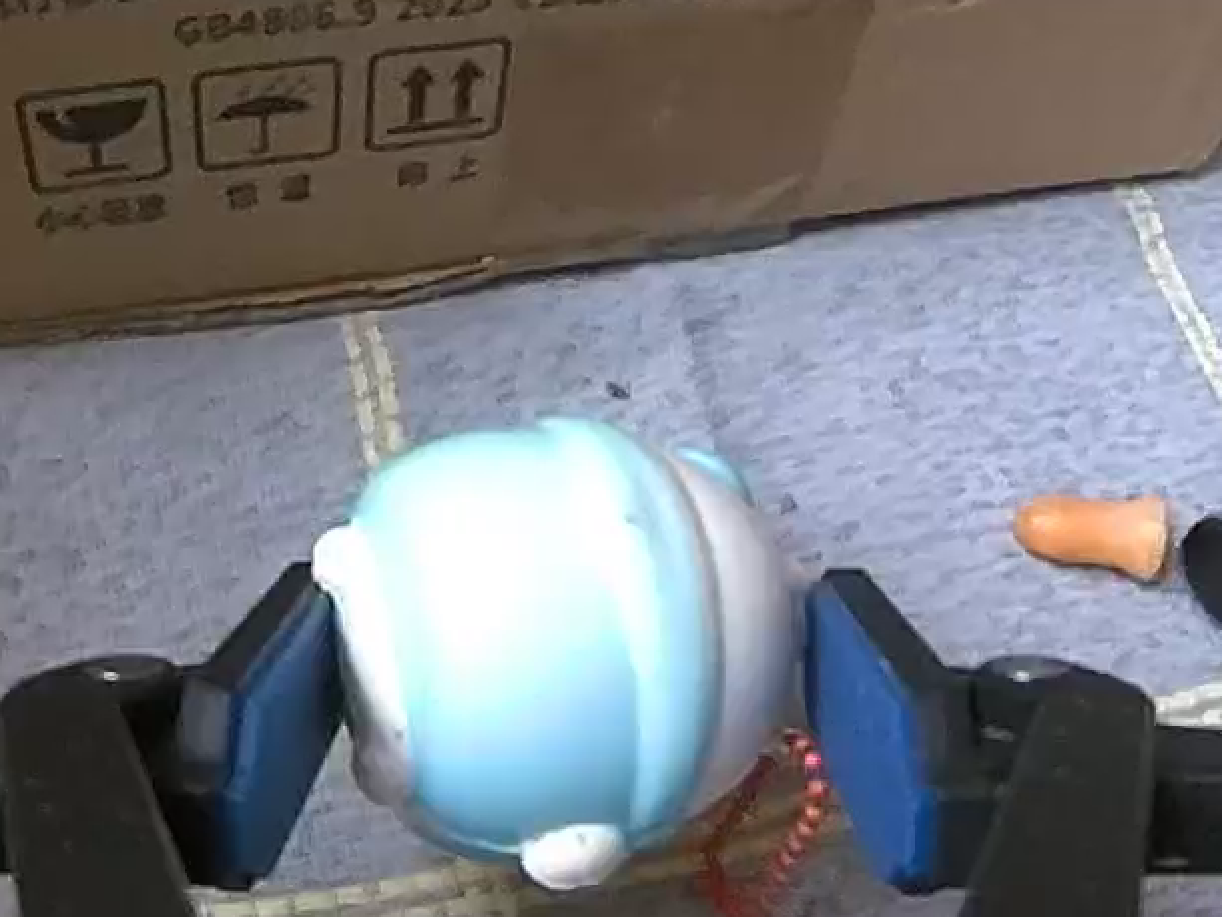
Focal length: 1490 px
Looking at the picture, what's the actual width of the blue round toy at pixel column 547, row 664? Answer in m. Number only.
0.042
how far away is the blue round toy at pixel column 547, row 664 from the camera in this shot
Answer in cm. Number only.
12.6
